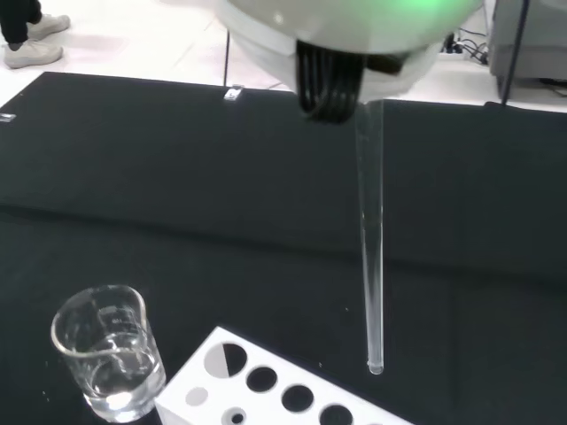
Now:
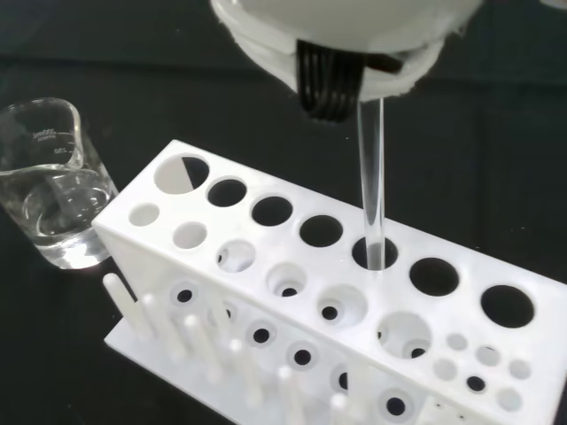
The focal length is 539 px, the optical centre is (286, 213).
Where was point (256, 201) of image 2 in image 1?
[285, 389]
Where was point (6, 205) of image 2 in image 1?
[78, 375]
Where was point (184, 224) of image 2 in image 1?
[230, 409]
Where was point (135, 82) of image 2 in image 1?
[169, 244]
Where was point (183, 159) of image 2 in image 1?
[224, 345]
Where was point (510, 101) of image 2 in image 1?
[479, 283]
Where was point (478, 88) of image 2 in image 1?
[453, 269]
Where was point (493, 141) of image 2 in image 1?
[465, 320]
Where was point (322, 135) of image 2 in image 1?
[327, 304]
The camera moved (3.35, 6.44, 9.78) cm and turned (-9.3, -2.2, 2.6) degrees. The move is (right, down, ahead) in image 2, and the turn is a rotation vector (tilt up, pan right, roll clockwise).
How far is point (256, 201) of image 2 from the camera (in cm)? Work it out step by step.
Match in image 1: (285, 389)
Lens distortion: small
Without the rotation = (285, 389) rotated by (9.3, 2.2, -2.6) degrees = (311, 296)
Shift in y = 296 - 201 = 95 px
Pixels from centre = 296 - 213 = 83 px
Depth = (focal length · move down - pixels from centre · move ahead) / shift = (539 · 6.44 - 83 · 9.78) / 95 = (3471.16 - 811.74) / 95 = 2659.42 / 95 = 28.0 cm
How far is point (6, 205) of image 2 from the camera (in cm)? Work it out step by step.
Match in image 1: (78, 375)
Lens distortion: small
Without the rotation = (78, 375) rotated by (9.3, 2.2, -2.6) degrees = (114, 290)
Shift in x = 114 - 6 = 108 px
Pixels from centre = 114 - 286 = -172 px
Depth = (focal length · move right - pixels from centre · move ahead) / shift = (539 · 3.35 - (-172) · 9.78) / 108 = (1805.65 - (-1682.16)) / 108 = 3487.81 / 108 = 32.3 cm
